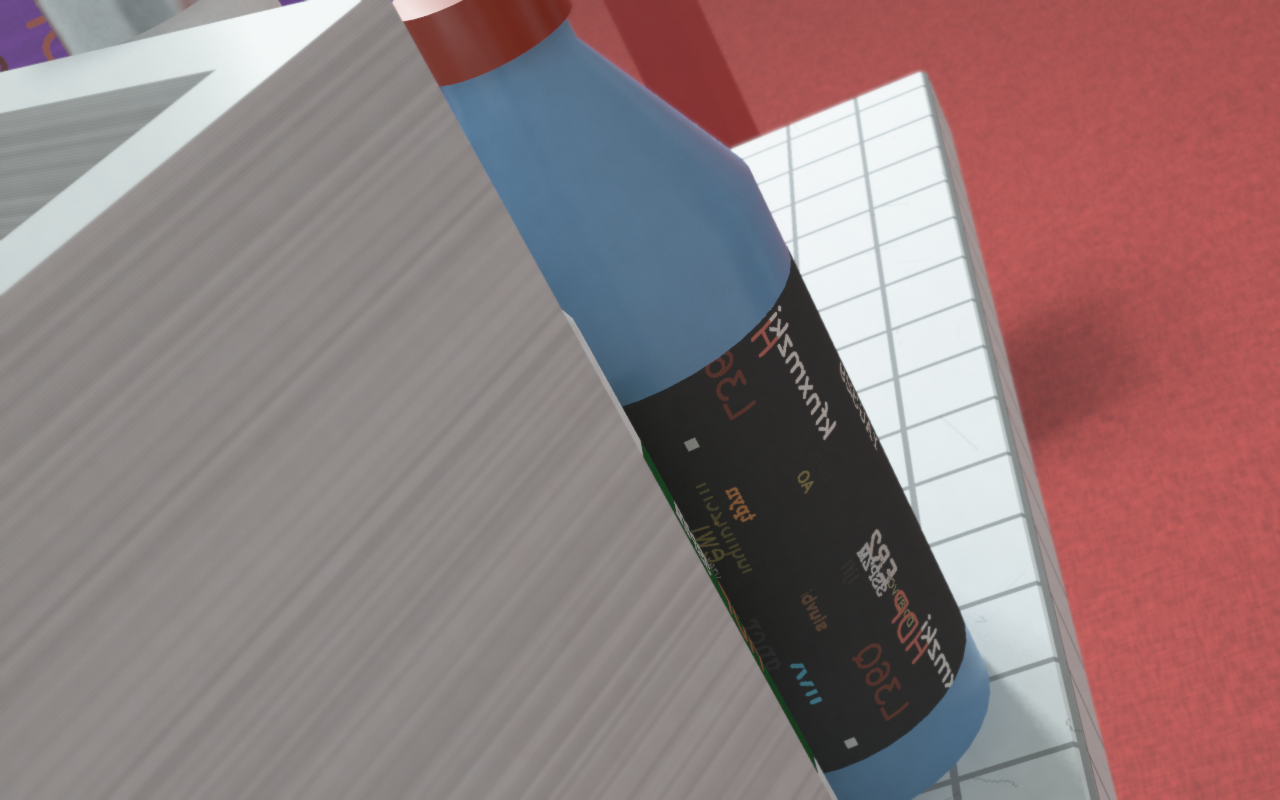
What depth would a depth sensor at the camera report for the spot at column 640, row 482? 22.2cm.
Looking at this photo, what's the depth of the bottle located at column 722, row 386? 33.8cm.
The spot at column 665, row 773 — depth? 22.5cm.
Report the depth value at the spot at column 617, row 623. 21.9cm.
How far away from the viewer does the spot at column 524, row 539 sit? 20.8cm.
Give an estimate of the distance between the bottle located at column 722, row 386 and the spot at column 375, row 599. 15.3cm.
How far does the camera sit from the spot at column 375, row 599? 19.3cm.
